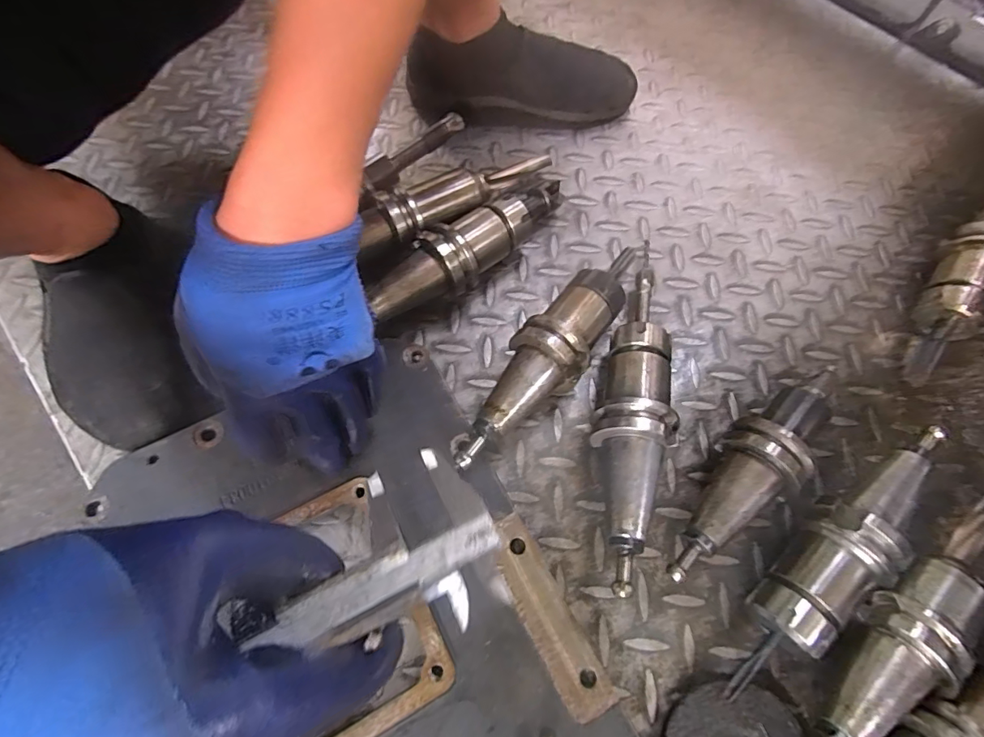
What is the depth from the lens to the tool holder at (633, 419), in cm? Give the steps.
Opposite edges: (647, 244), (617, 595)
Physical size across the view ≈ 27.7 cm
Apparent size = √((647 - 617)² + (595 - 244)²) = 352 px
Focal length ≈ 480 px
Depth = focal length × physical size / apparent size = 480 × 27.7 / 352 = 37.8 cm
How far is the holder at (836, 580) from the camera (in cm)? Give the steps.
Opposite edges: (927, 473), (726, 688)
Physical size across the view ≈ 20.3 cm
Apparent size = √((927 - 726)² + (688 - 473)²) = 294 px
Depth = focal length × physical size / apparent size = 480 × 20.3 / 294 = 33.1 cm
